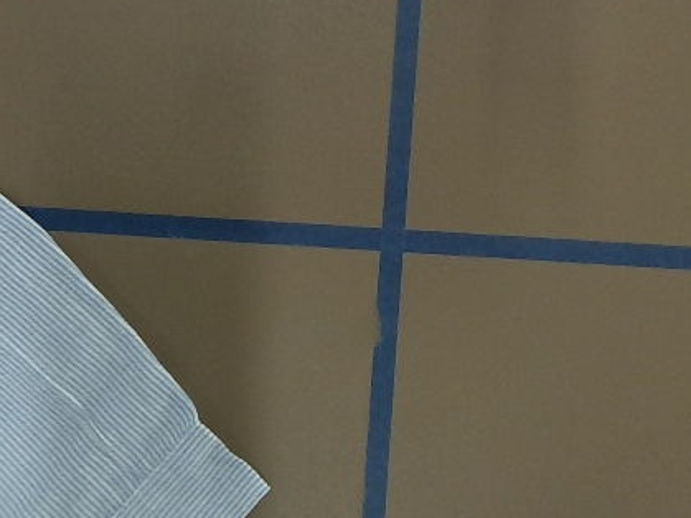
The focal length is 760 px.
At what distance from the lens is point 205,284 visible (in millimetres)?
326

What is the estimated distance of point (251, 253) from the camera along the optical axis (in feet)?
1.068

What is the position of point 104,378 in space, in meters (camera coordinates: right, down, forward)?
(-0.104, 0.051, 0.326)

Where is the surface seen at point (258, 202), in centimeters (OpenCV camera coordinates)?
(-3.7, -2.4, 32.4)

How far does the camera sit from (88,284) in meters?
0.324

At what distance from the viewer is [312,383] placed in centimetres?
32.9

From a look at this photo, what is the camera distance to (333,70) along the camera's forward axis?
322mm

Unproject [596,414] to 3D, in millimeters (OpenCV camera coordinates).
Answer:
(107, 67, 333)

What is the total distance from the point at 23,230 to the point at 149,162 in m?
0.061

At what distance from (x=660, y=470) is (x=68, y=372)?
0.846 ft

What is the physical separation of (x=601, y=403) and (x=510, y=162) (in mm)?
110

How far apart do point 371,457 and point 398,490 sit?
0.060ft

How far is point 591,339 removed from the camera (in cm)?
33.1

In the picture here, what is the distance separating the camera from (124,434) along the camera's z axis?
1.071 feet

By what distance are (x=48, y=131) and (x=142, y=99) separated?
43 mm

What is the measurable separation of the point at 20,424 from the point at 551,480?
0.231 m

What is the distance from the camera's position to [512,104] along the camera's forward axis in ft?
1.064

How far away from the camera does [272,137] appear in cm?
32.3
